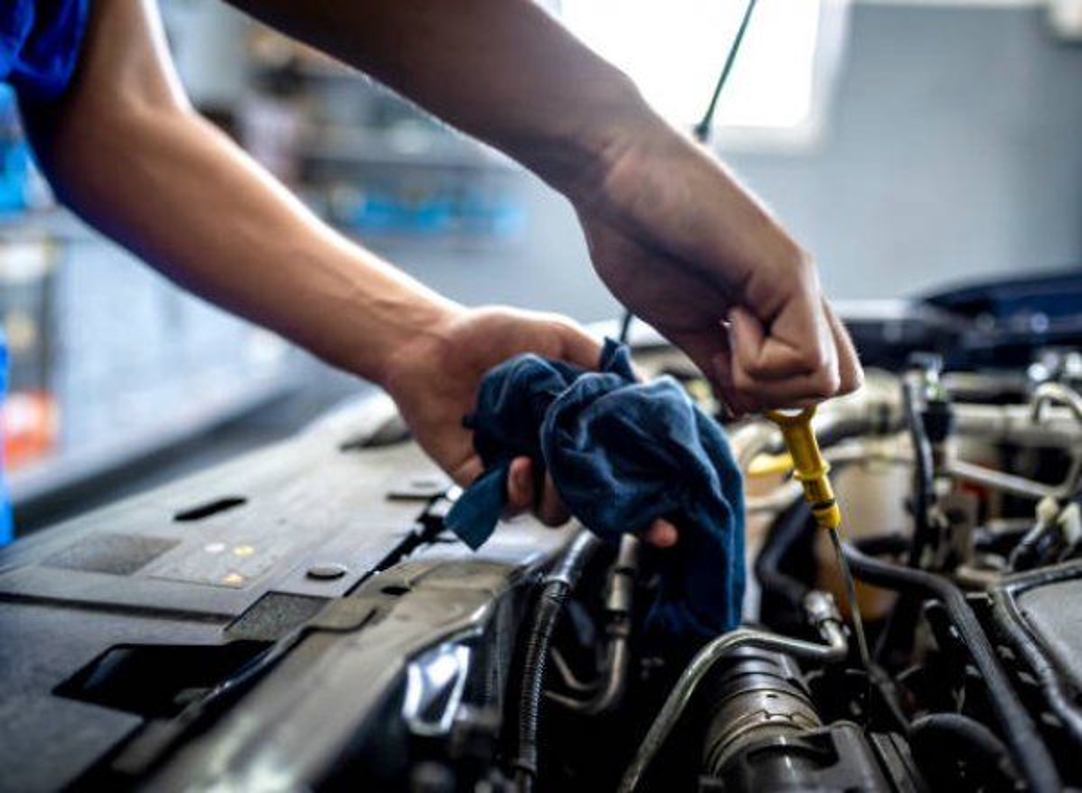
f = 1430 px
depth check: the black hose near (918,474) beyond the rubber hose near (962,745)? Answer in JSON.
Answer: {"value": true}
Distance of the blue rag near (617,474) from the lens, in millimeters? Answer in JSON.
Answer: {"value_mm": 923}
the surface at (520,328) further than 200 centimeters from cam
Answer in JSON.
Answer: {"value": false}
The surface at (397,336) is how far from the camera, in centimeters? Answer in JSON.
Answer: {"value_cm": 113.3}
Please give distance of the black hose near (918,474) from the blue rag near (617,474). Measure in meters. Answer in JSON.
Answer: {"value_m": 0.281}
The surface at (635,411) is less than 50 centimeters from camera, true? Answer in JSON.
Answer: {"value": false}
